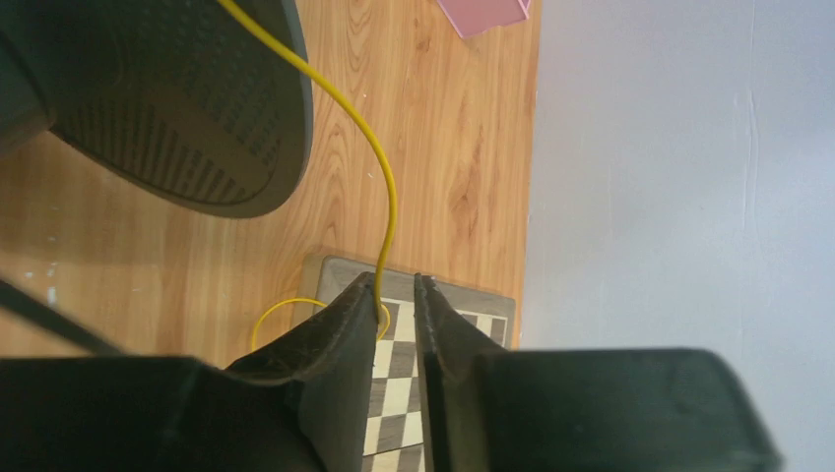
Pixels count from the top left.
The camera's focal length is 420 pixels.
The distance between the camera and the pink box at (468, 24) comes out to 0.423 m.
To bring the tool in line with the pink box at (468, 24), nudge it right.
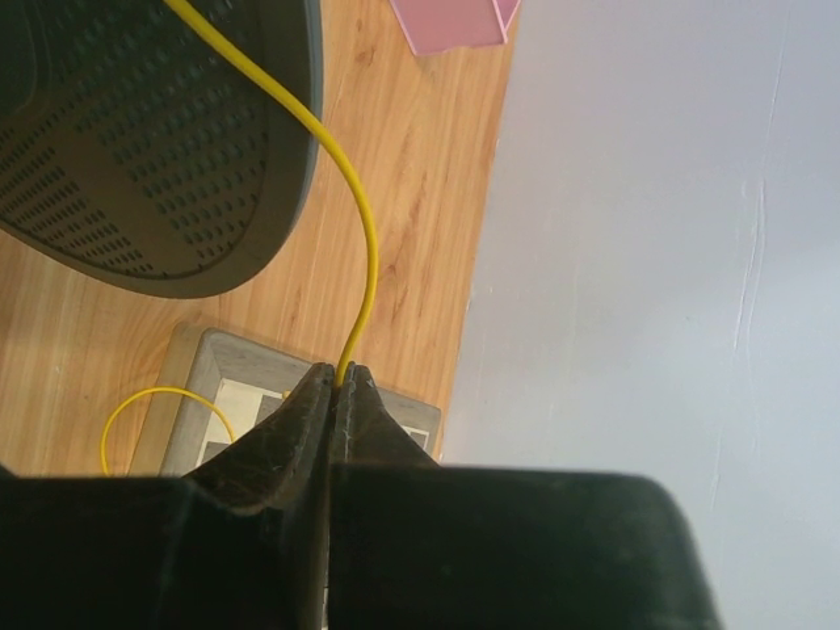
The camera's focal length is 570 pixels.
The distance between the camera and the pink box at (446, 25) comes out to 0.403 m.
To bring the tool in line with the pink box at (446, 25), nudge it right.
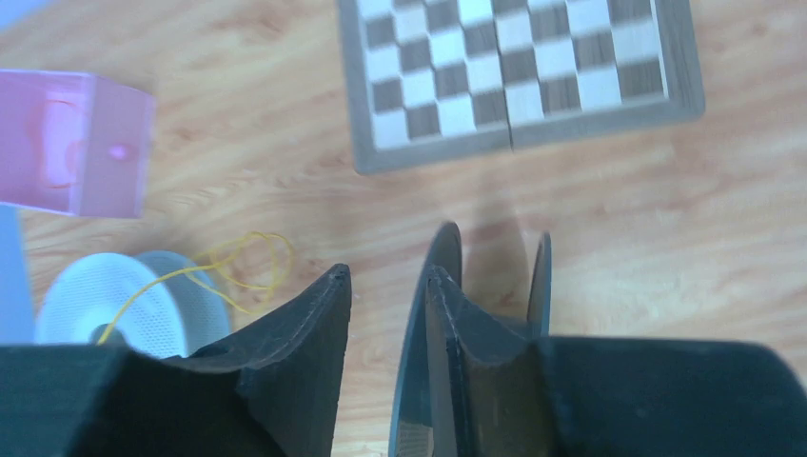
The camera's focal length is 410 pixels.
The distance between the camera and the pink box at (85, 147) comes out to 0.415 m.
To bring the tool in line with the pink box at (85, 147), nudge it left.
